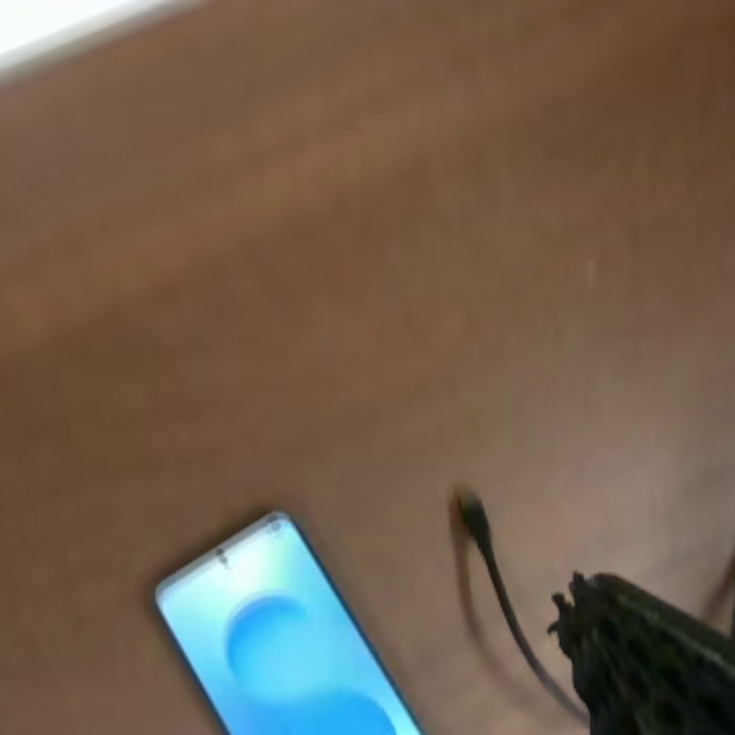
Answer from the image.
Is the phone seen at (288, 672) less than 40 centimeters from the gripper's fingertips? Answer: yes
